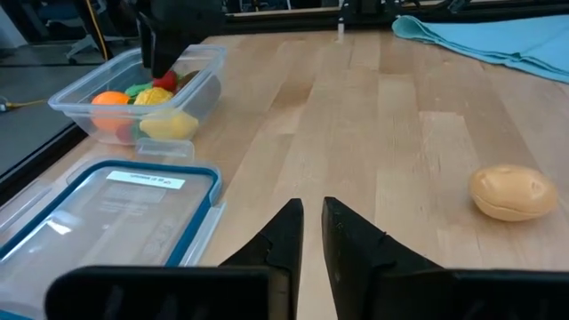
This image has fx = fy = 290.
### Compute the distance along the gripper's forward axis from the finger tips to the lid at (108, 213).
144 mm

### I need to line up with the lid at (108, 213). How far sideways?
183 mm to the left

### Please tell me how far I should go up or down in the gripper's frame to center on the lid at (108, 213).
84 mm down

